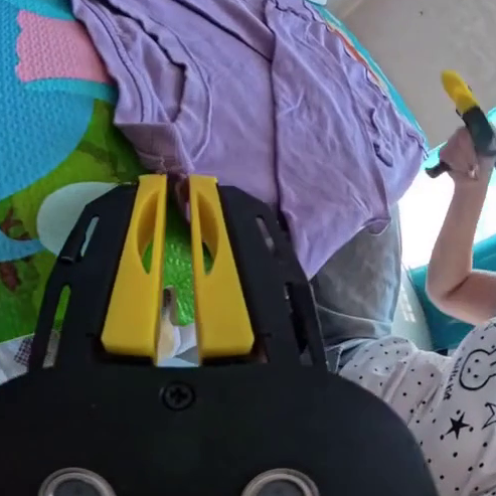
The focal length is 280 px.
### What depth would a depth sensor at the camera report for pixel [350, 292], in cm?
approx. 69.8 centimeters

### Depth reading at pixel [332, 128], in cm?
approx. 38.8 centimeters

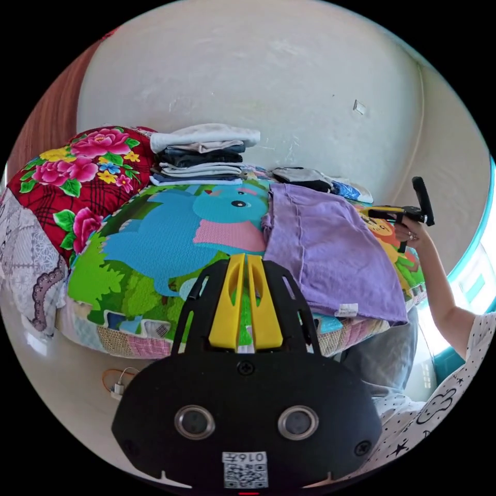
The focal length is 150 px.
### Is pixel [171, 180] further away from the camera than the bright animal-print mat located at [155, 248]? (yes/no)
yes

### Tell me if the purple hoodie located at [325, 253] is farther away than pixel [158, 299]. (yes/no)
yes

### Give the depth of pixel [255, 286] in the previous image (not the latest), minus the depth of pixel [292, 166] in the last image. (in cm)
-95.2 centimeters

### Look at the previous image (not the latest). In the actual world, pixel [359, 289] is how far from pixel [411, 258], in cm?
approx. 221.4 centimeters

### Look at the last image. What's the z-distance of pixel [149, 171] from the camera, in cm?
approx. 52.2 centimeters

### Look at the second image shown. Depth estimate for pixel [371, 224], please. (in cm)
approx. 58.3 centimeters

